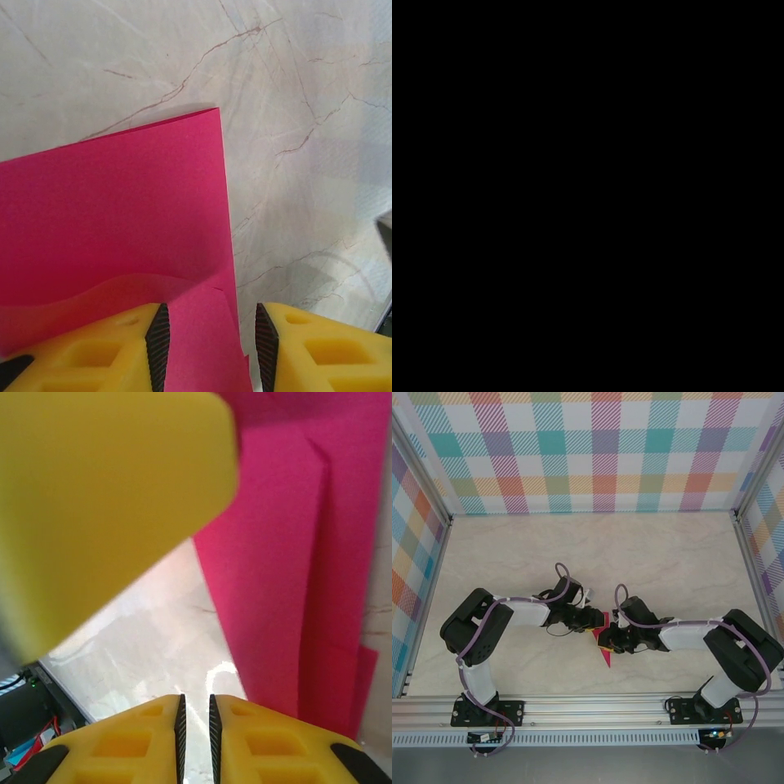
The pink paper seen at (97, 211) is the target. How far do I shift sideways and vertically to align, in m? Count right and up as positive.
[-0.025, 0.038]
